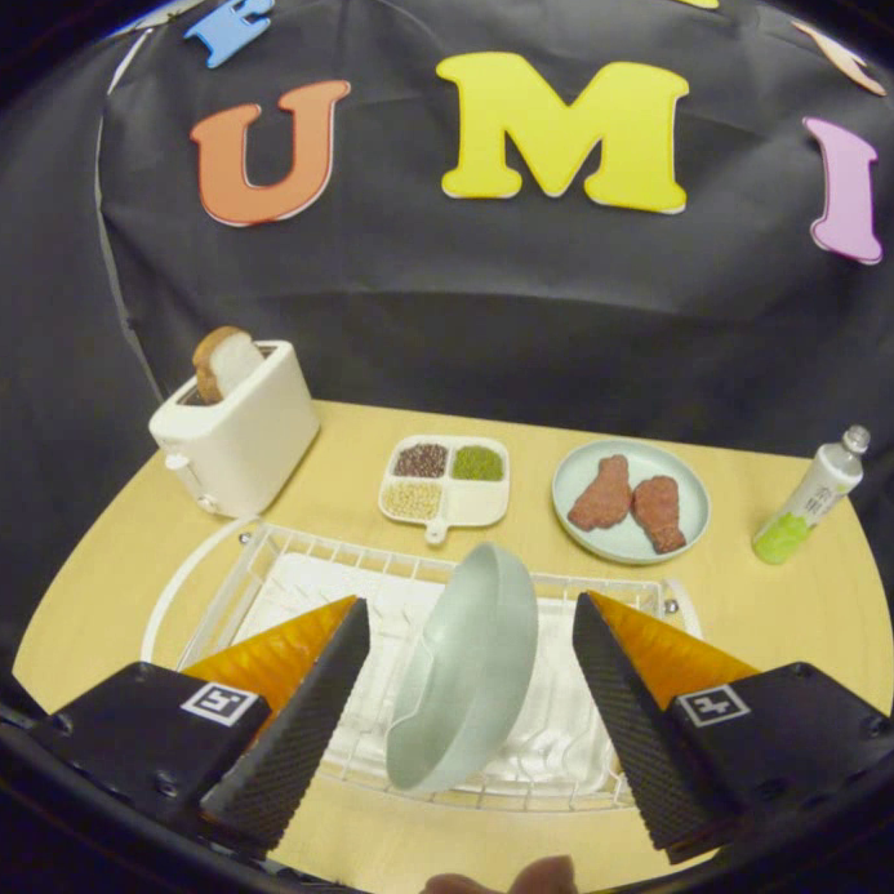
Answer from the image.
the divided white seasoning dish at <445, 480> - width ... 159 mm
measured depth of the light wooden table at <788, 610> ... 345 mm
